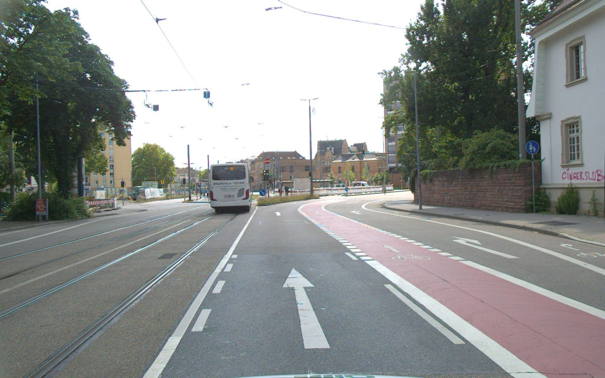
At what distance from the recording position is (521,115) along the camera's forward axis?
26403mm

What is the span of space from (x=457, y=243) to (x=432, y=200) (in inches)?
979

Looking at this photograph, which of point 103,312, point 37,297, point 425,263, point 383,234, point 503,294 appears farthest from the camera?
point 383,234

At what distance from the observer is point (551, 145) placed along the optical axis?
912 inches

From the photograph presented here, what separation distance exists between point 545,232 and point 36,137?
3047cm

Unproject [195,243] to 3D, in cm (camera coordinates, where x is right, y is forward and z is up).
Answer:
(-328, 1486, -161)

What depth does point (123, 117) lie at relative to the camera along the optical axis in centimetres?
3363

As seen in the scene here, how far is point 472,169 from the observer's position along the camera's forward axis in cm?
3003

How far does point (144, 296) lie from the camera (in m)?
7.42

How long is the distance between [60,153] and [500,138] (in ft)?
89.8

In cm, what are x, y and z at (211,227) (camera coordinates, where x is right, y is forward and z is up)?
(-404, 2155, -167)

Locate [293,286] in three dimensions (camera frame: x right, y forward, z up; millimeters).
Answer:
(-217, 7861, -1487)

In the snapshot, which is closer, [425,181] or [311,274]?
[311,274]

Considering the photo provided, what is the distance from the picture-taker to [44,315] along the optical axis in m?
6.54

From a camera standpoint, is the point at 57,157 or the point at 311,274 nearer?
the point at 311,274

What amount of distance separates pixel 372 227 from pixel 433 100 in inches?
793

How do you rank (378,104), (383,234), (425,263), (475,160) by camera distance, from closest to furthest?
(425,263)
(383,234)
(475,160)
(378,104)

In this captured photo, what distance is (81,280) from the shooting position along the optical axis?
30.1 feet

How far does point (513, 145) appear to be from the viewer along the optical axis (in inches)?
1094

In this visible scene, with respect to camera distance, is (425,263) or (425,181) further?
(425,181)

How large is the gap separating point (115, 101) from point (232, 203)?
31.9ft

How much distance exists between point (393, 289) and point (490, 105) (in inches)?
1195

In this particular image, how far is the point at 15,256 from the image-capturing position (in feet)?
44.1
